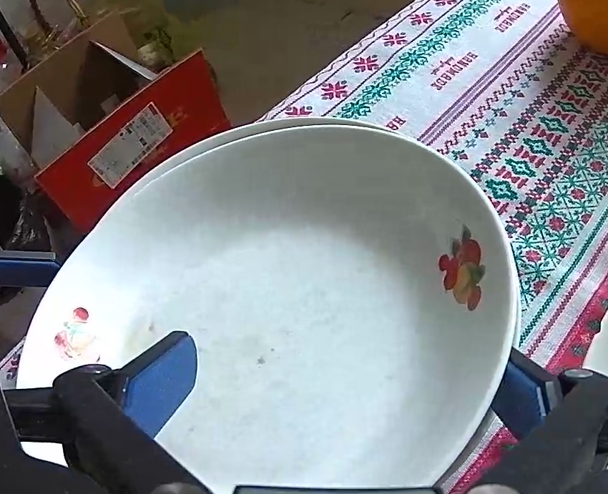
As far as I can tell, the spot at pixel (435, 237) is 171mm from the camera.
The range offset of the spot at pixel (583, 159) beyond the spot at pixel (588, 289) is 38mm.
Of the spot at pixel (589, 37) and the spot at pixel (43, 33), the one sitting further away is the spot at pixel (43, 33).
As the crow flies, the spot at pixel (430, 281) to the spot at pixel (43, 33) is 1246mm.
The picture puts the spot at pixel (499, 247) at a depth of 149mm.
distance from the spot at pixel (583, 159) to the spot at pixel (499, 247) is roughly 124mm
